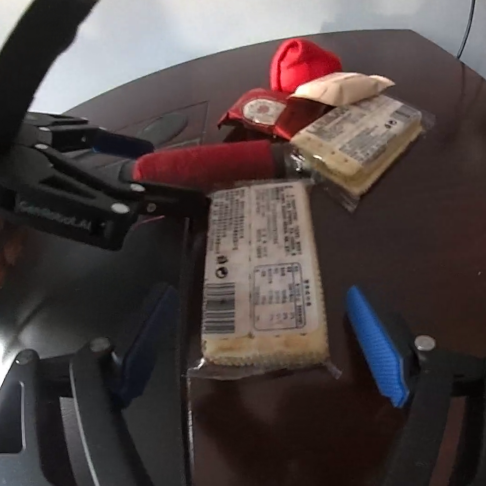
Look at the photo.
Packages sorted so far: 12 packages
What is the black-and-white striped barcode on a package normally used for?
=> It is scanned to identify the product, such as at a checkout.
How wide does the hand have to open to take the cracker pack at [259, 281] in millimetres? Reply in plain English.
=> The real-world width of the cracker pack at [259, 281] is close to 56 millimetres.
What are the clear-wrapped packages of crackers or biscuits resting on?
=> A dark table
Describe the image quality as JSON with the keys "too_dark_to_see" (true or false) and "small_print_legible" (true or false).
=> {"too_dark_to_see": false, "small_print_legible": false}
Please tell me whether the cracker pack at [259, 281] or the item at [204, 165] is farther from the camera. Reply in plain English.
=> Of the cracker pack at [259, 281] and the item at [204, 165], the camera is farther from the item at [204, 165].
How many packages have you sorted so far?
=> 12 packages
